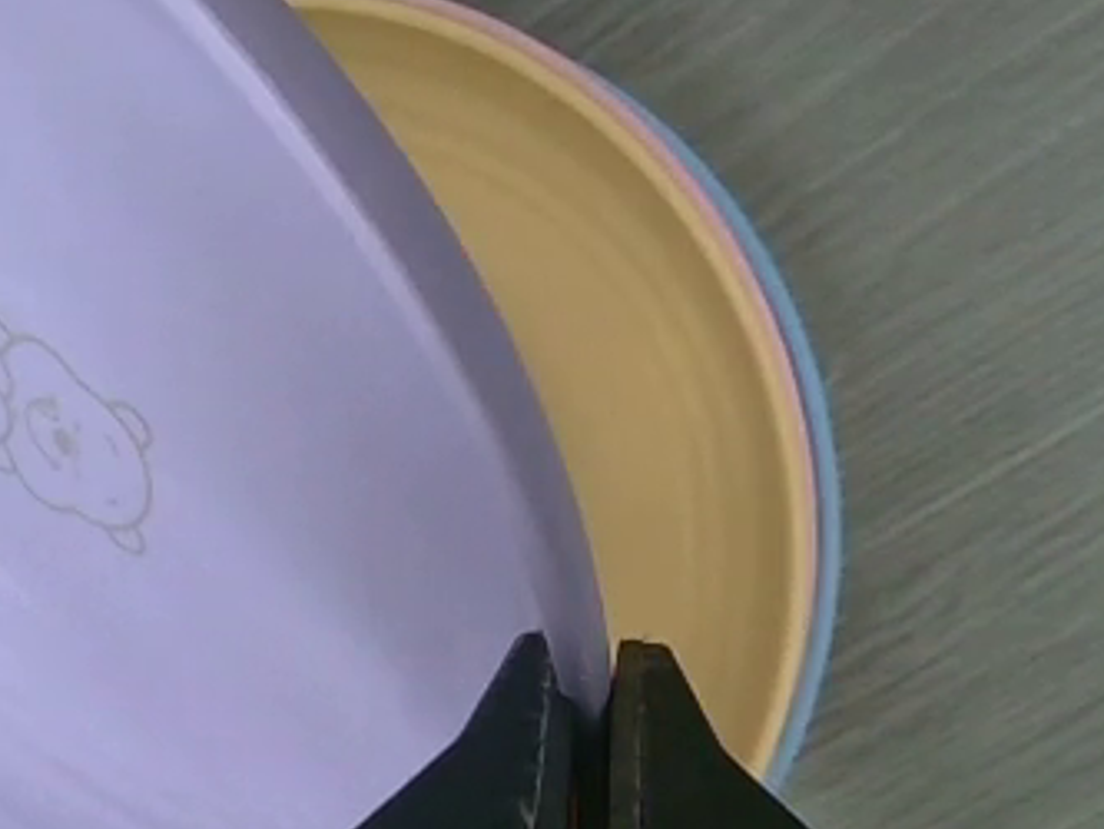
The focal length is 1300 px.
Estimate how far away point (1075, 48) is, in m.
0.25
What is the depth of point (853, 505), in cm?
26.4
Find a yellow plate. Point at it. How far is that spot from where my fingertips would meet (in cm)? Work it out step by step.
Where the fingertips would meet: pixel (600, 679), depth ≈ 14.9 cm
Yellow plate: pixel (638, 316), depth ≈ 24.0 cm
Forward = object depth - fingertip depth = 24.0 - 14.9 = 9.1 cm
Right of the fingertips ≈ 0.5 cm
Down from the fingertips ≈ -5.6 cm
Distance = sqrt(forward^2 + right^2 + down^2) = sqrt(9.1^2 + 0.5^2 + (-5.6)^2) = 10.7 cm
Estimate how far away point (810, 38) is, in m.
0.26
